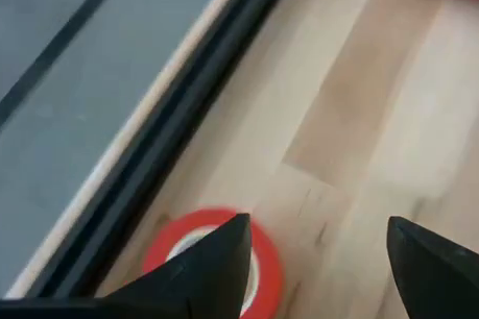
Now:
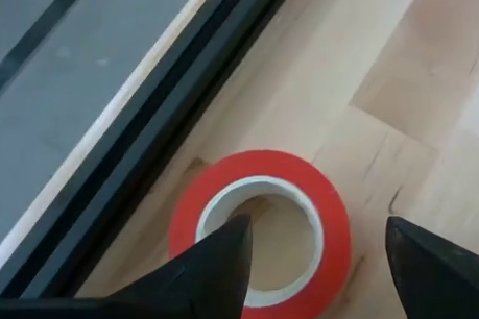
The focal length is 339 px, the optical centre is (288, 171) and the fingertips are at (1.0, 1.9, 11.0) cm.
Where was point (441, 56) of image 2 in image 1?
[353, 114]
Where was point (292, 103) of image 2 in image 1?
[237, 164]
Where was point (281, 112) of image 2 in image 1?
[228, 172]
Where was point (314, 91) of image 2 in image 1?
[254, 153]
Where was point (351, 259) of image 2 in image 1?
[284, 289]
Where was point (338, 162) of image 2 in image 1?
[274, 211]
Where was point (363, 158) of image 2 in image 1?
[294, 206]
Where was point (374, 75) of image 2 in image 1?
[300, 136]
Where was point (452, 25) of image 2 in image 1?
[361, 87]
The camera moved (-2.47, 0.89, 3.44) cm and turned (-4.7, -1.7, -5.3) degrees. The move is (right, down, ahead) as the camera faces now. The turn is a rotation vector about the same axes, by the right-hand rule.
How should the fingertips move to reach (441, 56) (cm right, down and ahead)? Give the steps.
In image 1: (353, 114)
Lens distortion: small
Corrected for the turn = (353, 114) rotated by (4.7, 1.7, 5.3) degrees = (371, 91)
Shift in x = 371 - 441 = -70 px
Pixels from centre = 371 - 288 = 83 px
Depth = (focal length × move right - pixels from centre × move ahead) / shift = (339 × (-2.47) - 83 × 3.44) / (-70) = (-837.33 - 285.52) / (-70) = -1122.85 / (-70) = 16.0 cm
Right of the camera = (x - centre x) × depth / focal length = (441 - 288) × 16.0 / 339 = 7.2 cm
Down from the camera = (y - centre y) × depth / focal length = (56 - 171) × 16.0 / 339 = -5.4 cm
From the fingertips = (right, down, depth) - fingertips = (7.2, -5.4, 16.0) - (1.0, 1.9, 11.0) = (6.2, -7.3, 5.0) cm
Would closing now pinch that exact spot? no
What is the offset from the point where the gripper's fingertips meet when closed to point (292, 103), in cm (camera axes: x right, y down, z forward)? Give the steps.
In image 1: (237, 164)
Lens distortion: small
Corrected for the turn = (237, 164) rotated by (4.7, 1.7, 5.3) degrees = (249, 132)
Shift in x = 249 - 292 = -43 px
Pixels from centre = 249 - 288 = -39 px
Depth = (focal length × move right - pixels from centre × move ahead) / shift = (339 × (-2.47) - (-39) × 3.44) / (-43) = (-837.33 - (-134.16)) / (-43) = -703.17 / (-43) = 16.4 cm
Right of the camera = (x - centre x) × depth / focal length = (292 - 288) × 16.4 / 339 = 0.2 cm
Down from the camera = (y - centre y) × depth / focal length = (103 - 171) × 16.4 / 339 = -3.3 cm
From the fingertips = (right, down, depth) - fingertips = (0.2, -3.3, 16.4) - (1.0, 1.9, 11.0) = (-0.8, -5.2, 5.4) cm
Would closing now pinch that exact spot? no
